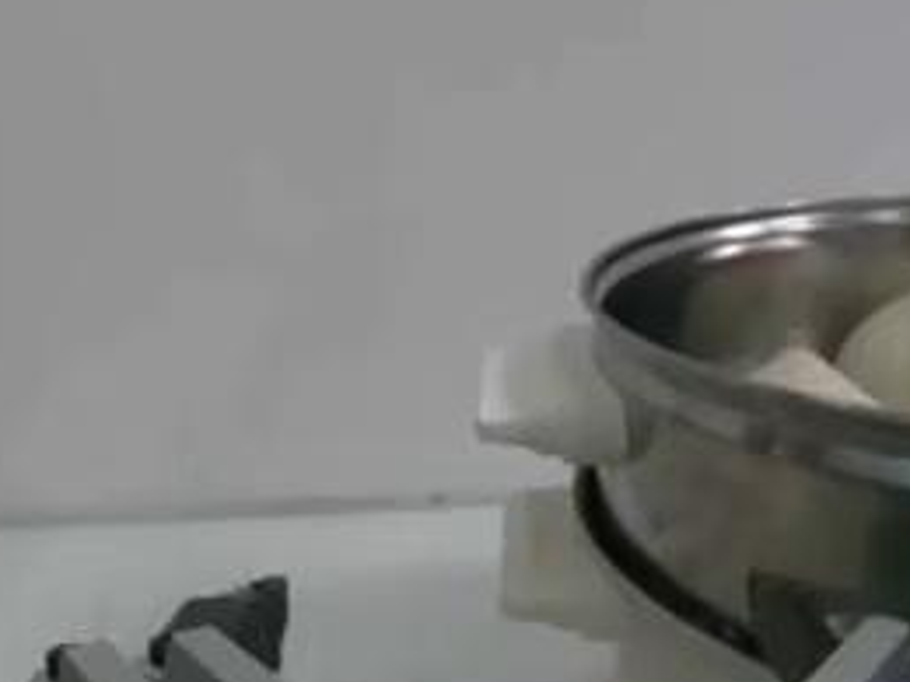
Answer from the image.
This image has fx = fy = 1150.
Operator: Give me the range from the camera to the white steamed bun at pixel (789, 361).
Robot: 0.371 m
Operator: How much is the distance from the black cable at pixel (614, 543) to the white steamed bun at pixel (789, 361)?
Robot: 0.084 m
